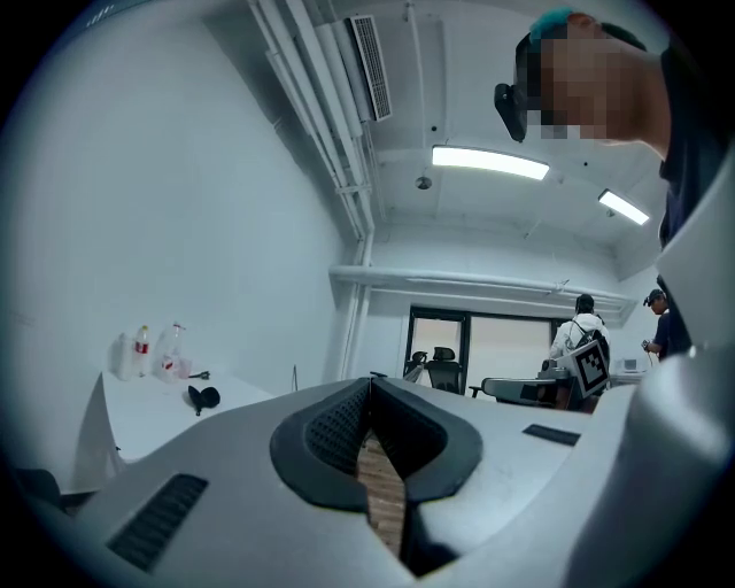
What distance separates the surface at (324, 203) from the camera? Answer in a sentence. The camera is 2.1 m from the surface at (324, 203).
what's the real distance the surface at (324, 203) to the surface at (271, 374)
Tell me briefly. roughly 2.1 m
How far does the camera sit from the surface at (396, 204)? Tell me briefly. Depth: 2.7 m.
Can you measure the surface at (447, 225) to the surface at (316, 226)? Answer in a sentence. They're about 2.1 m apart.
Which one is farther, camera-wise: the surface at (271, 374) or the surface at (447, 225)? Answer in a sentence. The surface at (447, 225) is further away.
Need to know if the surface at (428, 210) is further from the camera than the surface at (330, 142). Yes
